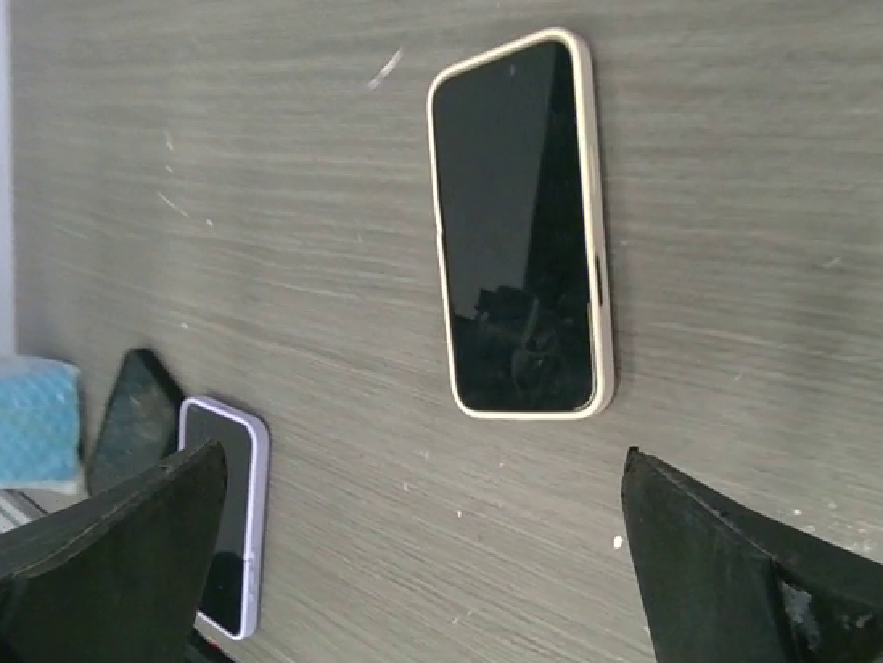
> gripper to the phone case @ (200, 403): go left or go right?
Looks like left.
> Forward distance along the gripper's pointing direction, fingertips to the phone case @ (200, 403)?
0.191 metres forward.
